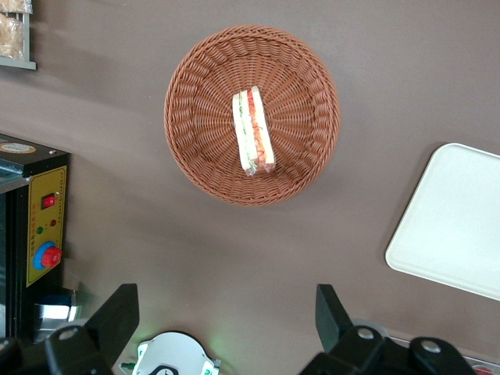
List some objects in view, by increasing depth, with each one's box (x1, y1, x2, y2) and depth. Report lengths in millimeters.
1. plastic-wrapped bread: [233, 86, 275, 176], 450 mm
2. black and yellow machine: [0, 134, 68, 340], 522 mm
3. brown wicker basket: [164, 26, 340, 206], 523 mm
4. gray metal rack: [0, 13, 37, 70], 545 mm
5. white tray: [386, 144, 500, 301], 581 mm

